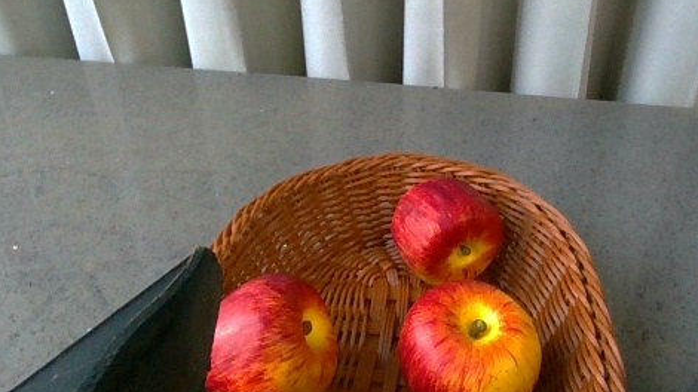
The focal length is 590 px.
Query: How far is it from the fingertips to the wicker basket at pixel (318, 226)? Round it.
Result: ~0.34m
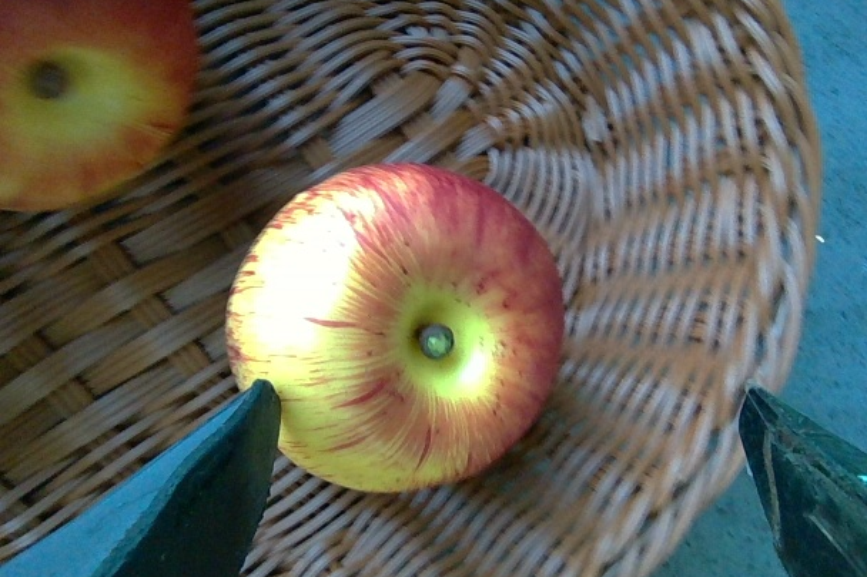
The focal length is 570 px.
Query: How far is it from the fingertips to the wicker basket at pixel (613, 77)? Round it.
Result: ~0.13m
